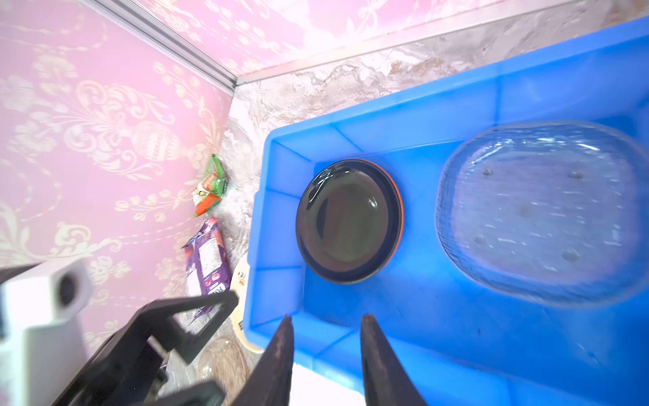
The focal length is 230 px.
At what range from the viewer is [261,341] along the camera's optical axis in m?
0.249

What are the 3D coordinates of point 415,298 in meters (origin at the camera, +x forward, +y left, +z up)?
(0.254, -0.100, -0.105)

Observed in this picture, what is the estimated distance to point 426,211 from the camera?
0.864 feet

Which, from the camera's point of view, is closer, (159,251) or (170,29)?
(170,29)

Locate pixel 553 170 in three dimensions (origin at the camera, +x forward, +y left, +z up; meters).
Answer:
(0.198, -0.197, 0.023)

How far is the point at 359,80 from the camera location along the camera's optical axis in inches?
14.07

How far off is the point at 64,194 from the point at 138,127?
0.567ft

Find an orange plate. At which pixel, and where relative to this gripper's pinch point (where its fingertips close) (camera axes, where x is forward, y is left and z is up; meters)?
(398,210), offset (0.163, -0.083, 0.037)

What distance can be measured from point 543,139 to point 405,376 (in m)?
0.232

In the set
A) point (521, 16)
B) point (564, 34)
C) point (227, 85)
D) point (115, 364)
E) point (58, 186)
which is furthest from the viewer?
point (227, 85)

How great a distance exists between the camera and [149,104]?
50.2cm

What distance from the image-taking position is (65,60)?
0.400m

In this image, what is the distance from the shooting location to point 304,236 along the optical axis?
1.043ft

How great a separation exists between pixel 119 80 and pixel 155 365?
1.692ft

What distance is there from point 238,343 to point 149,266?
0.320 metres

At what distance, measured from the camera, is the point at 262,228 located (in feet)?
0.935

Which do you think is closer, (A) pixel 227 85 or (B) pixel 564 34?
(B) pixel 564 34

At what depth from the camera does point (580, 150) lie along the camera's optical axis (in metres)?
0.184
